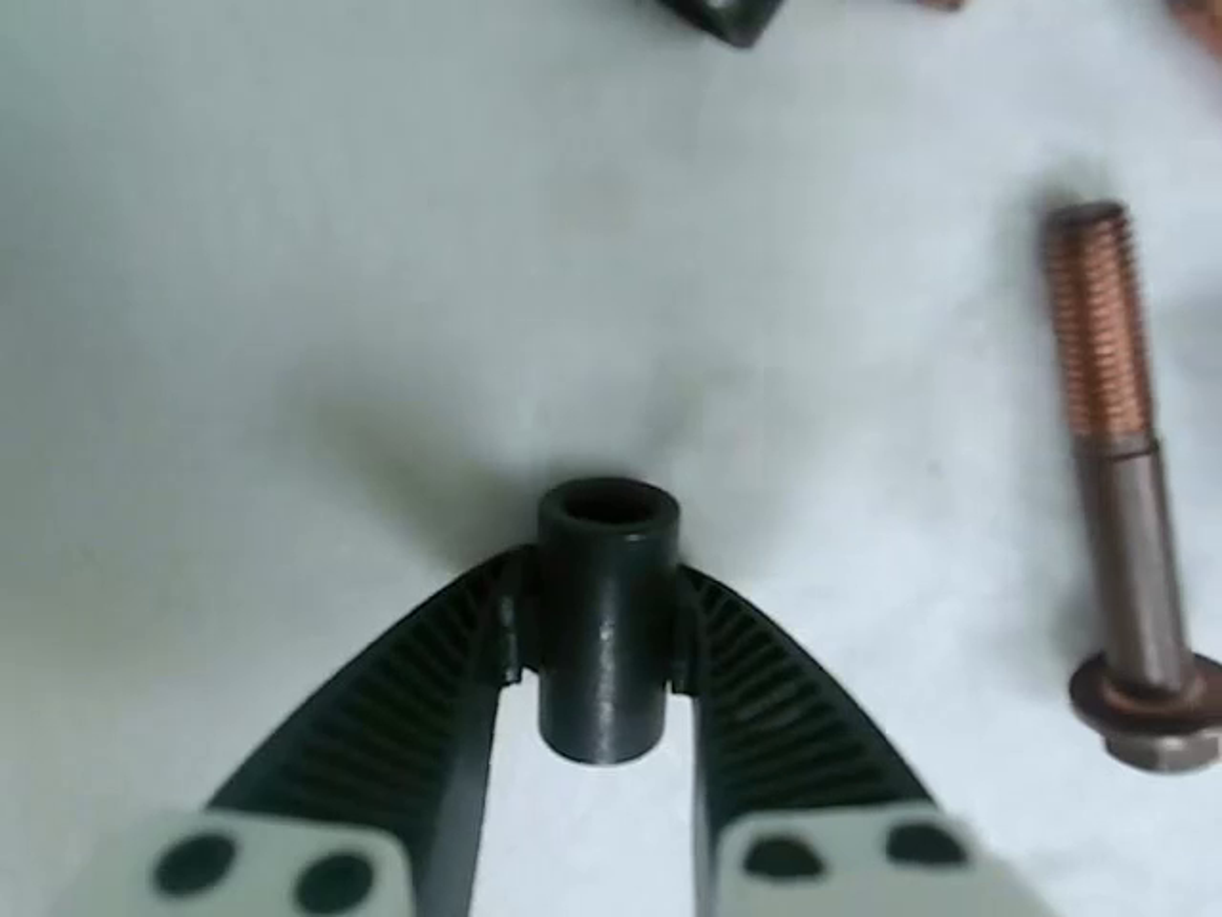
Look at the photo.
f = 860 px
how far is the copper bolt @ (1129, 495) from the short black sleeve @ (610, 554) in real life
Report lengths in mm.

69 mm.

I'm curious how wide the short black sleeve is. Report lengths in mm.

19 mm.

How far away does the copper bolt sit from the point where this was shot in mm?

114 mm.

